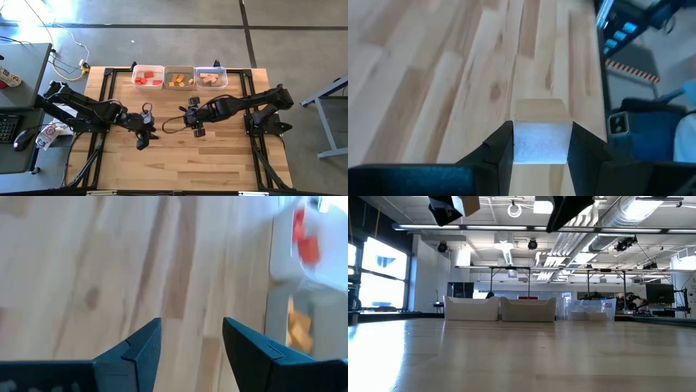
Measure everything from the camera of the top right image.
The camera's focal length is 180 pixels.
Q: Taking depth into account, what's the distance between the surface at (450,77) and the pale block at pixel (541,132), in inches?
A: 10.2 inches
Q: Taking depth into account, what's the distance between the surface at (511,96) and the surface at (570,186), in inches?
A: 7.5 inches
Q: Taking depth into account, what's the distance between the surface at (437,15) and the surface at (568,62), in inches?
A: 11.5 inches
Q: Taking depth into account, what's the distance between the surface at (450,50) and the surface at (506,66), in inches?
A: 4.2 inches
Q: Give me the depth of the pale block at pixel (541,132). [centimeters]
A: Roughly 9.2 centimeters.
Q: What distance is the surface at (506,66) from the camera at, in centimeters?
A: Approximately 35.1 centimeters.
